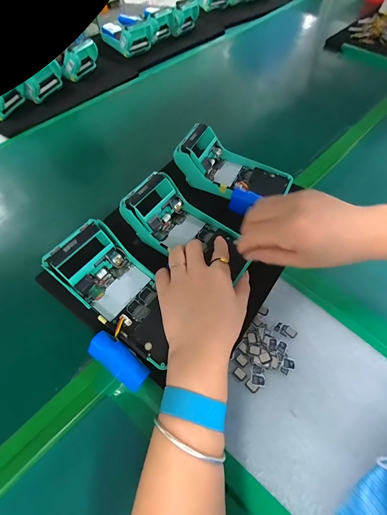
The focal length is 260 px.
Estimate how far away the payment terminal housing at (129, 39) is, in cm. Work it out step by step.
Edge pixels: (100, 35), (151, 35)
Real span ≈ 13.6 cm
Span in the image = 151 − 100 = 51 px
Distance = focal length × real span / span in the image = 260 × 13.6 / 51 = 69.3 cm
